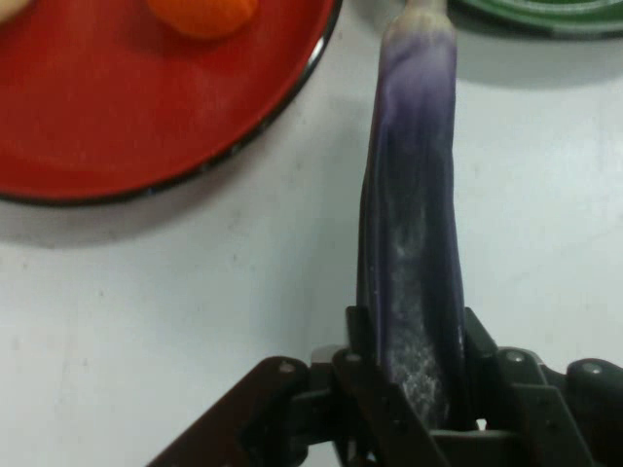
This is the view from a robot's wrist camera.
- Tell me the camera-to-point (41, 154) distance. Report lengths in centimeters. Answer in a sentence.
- Seen from the camera, point (41, 154) lies at a depth of 29.3 cm.
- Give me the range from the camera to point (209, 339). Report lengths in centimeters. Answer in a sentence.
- From the lens, point (209, 339) is about 27.3 cm away.
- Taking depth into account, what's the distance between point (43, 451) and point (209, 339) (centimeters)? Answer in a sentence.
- distance from point (43, 451) to point (209, 339) is roughly 9.0 cm
